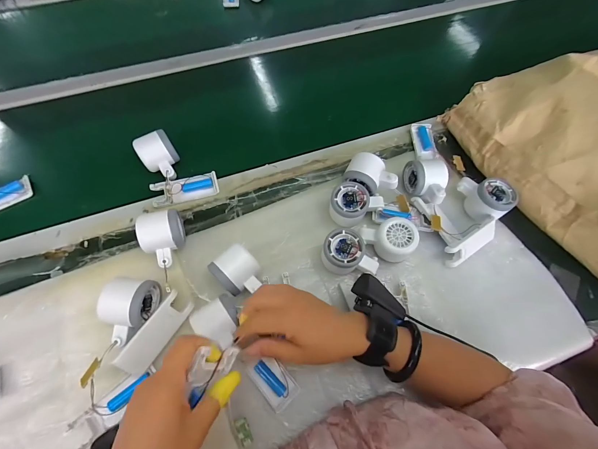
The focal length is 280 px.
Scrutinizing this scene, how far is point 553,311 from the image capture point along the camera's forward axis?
44.1 cm

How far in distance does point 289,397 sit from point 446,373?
7.57 inches

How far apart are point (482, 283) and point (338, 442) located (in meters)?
0.435

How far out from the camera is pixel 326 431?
0.308 meters

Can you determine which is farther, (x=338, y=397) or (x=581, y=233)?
(x=581, y=233)

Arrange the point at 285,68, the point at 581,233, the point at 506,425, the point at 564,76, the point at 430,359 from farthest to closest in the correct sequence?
1. the point at 285,68
2. the point at 564,76
3. the point at 581,233
4. the point at 430,359
5. the point at 506,425

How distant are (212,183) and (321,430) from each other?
1.242 feet

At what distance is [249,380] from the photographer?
368 millimetres

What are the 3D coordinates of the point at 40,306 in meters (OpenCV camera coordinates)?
(-0.357, 0.112, 0.402)

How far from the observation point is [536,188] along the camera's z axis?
435 mm

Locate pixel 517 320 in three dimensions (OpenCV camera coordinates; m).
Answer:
(0.396, 0.172, 0.503)

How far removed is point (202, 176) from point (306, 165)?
0.597 feet

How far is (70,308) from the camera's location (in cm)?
39.3

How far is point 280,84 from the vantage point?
2.429 feet

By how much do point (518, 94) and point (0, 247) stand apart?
879 mm

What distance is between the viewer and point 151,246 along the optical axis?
401 millimetres

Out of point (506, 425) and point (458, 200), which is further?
point (458, 200)

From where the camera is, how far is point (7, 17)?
2.257ft

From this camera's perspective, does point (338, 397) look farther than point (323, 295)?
No

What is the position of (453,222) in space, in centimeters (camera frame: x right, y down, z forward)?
(25.5, -0.3, 45.9)

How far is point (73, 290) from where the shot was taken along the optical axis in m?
0.407

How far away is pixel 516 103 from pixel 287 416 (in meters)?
0.594

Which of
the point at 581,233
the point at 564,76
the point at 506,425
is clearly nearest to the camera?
the point at 506,425
